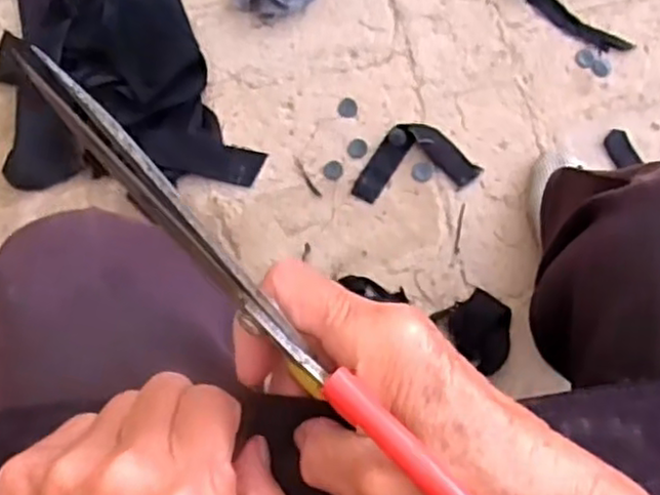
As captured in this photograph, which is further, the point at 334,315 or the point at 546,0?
the point at 546,0

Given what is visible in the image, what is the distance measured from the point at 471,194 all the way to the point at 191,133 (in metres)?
0.313

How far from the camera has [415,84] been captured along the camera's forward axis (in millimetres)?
821

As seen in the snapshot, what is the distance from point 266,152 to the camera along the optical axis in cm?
80.7

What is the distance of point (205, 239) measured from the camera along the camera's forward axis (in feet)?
0.672

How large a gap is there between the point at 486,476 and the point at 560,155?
61.3cm

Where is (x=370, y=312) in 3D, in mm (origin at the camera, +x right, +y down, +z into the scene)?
(13, 21, 231)

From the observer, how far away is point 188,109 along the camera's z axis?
2.682ft

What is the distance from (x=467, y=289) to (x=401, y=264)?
0.075 m

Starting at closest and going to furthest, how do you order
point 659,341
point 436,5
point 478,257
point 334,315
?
point 334,315 → point 659,341 → point 478,257 → point 436,5

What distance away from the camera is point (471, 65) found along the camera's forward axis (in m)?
0.825

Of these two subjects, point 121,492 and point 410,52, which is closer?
point 121,492

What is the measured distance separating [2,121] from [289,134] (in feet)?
1.041

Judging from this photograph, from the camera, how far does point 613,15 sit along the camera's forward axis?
83.2 centimetres

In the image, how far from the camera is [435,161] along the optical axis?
2.602ft

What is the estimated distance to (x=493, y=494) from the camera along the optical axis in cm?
21.3

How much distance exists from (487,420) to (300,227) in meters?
0.572

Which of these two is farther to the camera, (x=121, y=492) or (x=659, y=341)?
(x=659, y=341)

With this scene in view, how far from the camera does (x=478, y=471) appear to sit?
21.6cm

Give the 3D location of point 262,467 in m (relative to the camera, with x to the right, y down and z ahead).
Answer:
(-0.024, 0.079, 0.257)

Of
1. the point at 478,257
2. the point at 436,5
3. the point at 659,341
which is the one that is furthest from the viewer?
the point at 436,5

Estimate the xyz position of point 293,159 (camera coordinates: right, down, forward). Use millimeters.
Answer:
(-39, -95, 801)

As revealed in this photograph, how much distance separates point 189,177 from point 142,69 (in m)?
0.124
